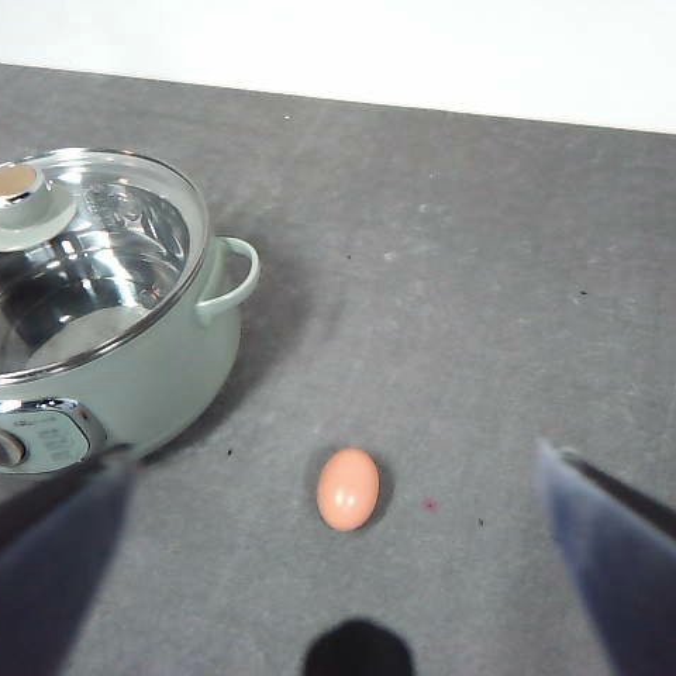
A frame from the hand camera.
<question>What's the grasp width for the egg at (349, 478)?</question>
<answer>4.2 cm, roughly.</answer>
